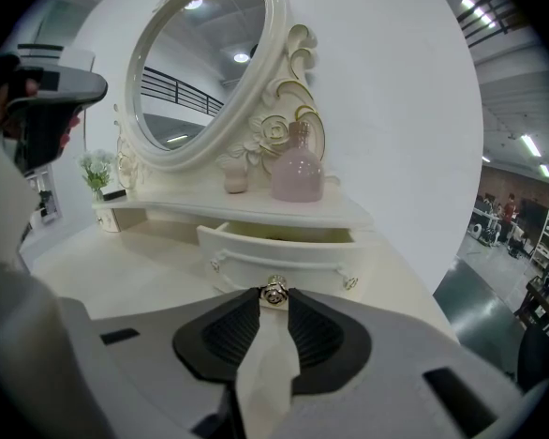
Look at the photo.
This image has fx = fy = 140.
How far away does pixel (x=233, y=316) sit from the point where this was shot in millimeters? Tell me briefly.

The depth is 73 mm.

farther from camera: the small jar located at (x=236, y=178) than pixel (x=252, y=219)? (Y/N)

Y

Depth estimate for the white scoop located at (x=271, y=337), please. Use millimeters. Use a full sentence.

I'd need a view that shows the white scoop, and this one doesn't.

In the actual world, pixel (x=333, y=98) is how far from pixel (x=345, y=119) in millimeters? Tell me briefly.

Looks like 45 mm.

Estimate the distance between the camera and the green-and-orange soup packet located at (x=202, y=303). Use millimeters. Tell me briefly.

I can't spot any green-and-orange soup packet.

